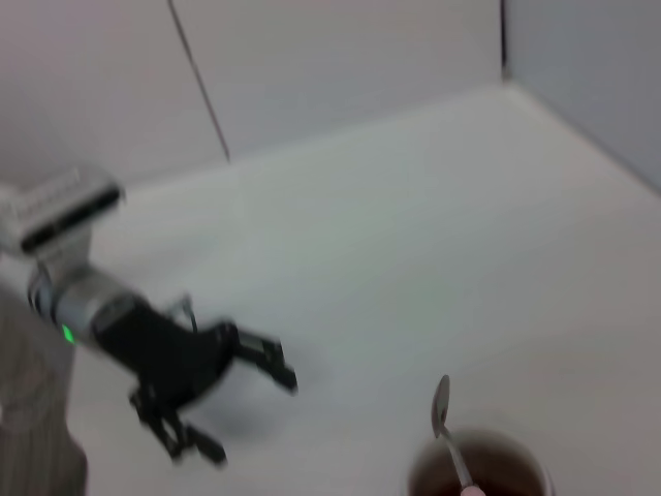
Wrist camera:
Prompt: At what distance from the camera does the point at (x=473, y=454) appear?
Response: 365 millimeters

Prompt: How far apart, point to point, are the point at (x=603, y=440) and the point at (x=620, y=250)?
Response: 211 millimeters

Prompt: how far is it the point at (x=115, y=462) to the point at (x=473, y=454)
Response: 294 millimeters

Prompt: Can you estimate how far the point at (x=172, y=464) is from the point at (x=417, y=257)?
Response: 297 millimeters

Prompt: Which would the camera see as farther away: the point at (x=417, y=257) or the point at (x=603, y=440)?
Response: the point at (x=417, y=257)

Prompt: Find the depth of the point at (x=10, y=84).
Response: 737 millimeters

